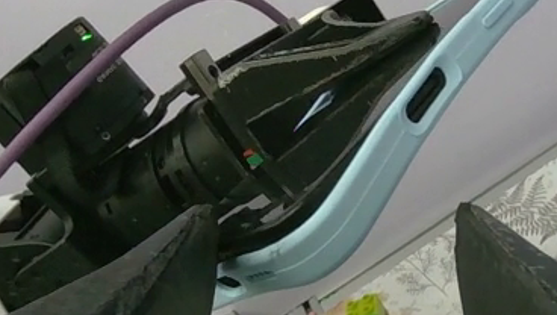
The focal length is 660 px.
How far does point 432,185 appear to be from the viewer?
80.3 centimetres

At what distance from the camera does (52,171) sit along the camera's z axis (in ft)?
1.074

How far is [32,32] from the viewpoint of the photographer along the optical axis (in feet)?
2.205

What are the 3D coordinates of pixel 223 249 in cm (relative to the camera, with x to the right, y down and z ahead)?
(-1.3, 2.2, 15.7)

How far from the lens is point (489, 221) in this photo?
12.8cm

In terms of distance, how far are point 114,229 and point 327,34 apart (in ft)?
0.477

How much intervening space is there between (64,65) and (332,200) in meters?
0.202

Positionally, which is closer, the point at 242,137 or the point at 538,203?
the point at 242,137

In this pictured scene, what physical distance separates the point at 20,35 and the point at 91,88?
406 mm

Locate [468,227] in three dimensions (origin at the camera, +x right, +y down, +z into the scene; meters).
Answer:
(0.039, 0.014, 0.132)

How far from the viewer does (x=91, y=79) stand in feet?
1.003

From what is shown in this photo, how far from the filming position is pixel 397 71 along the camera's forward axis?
0.219 metres

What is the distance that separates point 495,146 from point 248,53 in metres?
0.584

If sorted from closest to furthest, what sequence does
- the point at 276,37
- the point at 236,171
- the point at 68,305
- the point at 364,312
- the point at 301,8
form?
the point at 68,305 → the point at 236,171 → the point at 276,37 → the point at 364,312 → the point at 301,8

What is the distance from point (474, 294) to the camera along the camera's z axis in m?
0.127

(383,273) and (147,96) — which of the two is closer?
(147,96)

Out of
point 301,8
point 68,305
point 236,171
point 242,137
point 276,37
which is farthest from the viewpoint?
point 301,8

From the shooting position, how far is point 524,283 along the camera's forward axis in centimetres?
9.4

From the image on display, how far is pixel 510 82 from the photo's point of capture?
2.559ft

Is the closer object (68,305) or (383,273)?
(68,305)

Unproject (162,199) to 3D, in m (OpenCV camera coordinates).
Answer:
(-0.053, 0.019, 0.312)

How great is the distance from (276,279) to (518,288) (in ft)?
0.226
